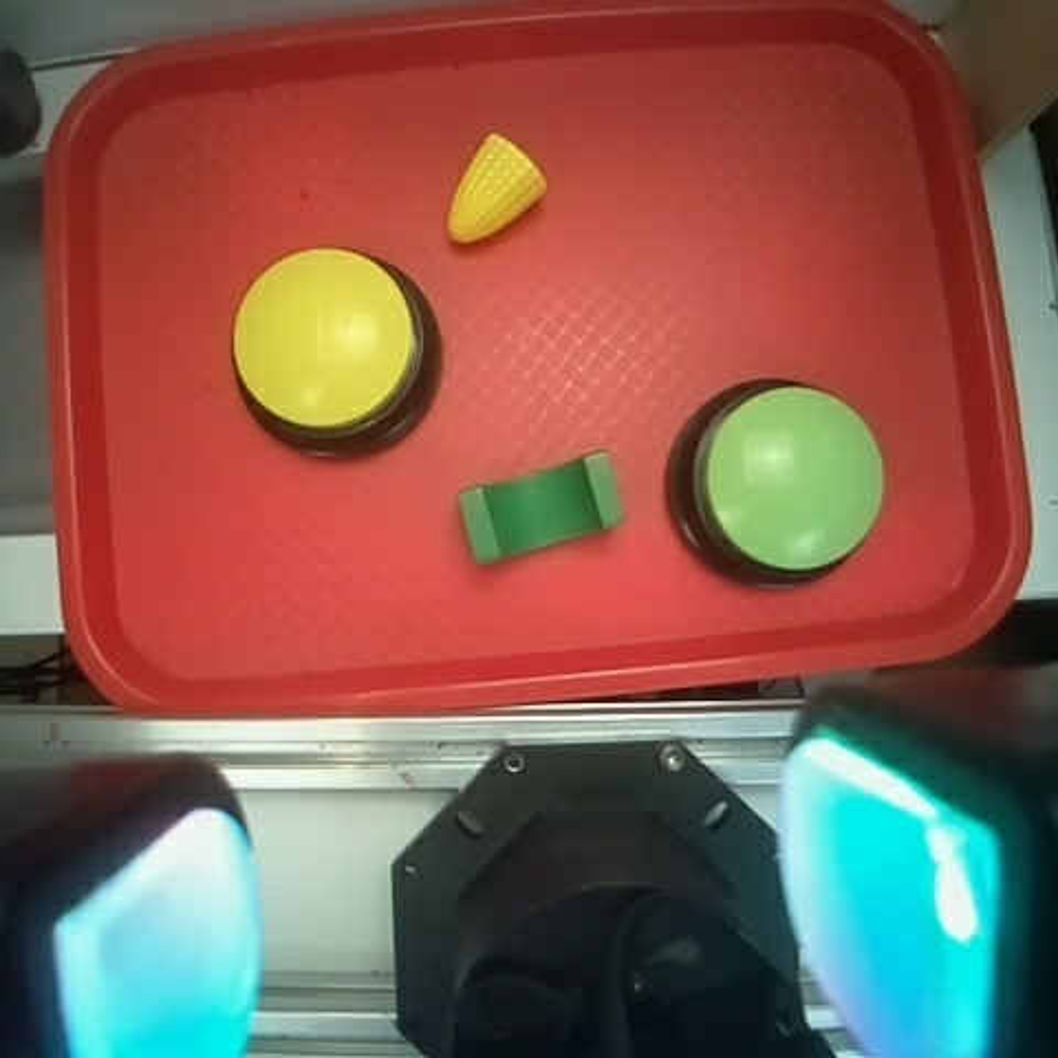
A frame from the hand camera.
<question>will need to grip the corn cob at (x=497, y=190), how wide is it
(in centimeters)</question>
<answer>roughly 2.8 cm</answer>
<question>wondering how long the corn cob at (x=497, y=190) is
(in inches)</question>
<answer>I make the corn cob at (x=497, y=190) about 1.8 in.</answer>
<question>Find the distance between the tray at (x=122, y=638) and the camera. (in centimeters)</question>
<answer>Approximately 29.5 cm.</answer>
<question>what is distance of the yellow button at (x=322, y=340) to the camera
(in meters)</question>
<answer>Around 0.279 m.</answer>
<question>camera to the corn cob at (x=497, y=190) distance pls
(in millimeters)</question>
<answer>Roughly 294 mm.</answer>
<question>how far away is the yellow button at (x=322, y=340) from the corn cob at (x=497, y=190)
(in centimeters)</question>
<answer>Roughly 9.5 cm.</answer>
